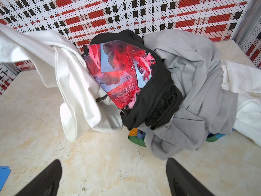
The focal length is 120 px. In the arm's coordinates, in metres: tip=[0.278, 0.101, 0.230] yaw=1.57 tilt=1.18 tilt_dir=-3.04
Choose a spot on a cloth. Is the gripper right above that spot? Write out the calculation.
Cloth: at (62, 71)
Spot straight below the gripper: (137, 189)
Offset right in the image: about -0.081 m
Offset up in the image: about 0.131 m
Image right, in the arm's axes = (cos(yaw), sin(yaw)) = (cos(1.57), sin(1.57)) = (0.001, 1.000)
Image up, in the arm's axes = (-sin(yaw), cos(yaw)) = (-1.000, 0.001)
Move = offset right * image right + offset up * image up = -0.081 * (0.001, 1.000) + 0.131 * (-1.000, 0.001) = (-0.131, -0.081) m
Goal = tip + move = (0.278, 0.101) + (-0.131, -0.081) = (0.147, 0.020) m
Length of the move = sqrt((-0.131)^2 + (-0.081)^2) = 0.154 m
Lined up (within 0.02 m)? 0.154 >= 0.02, so no
